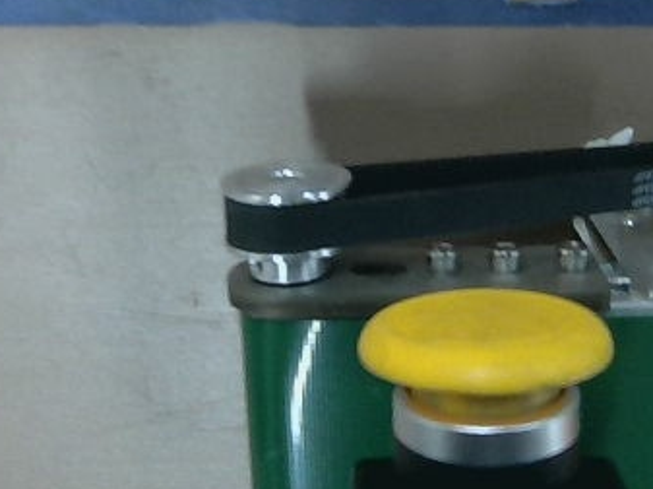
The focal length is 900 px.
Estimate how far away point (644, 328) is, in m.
0.192
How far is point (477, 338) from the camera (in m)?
0.145
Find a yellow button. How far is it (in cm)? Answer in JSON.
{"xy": [473, 342], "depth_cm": 14.3}
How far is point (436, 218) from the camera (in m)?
0.192
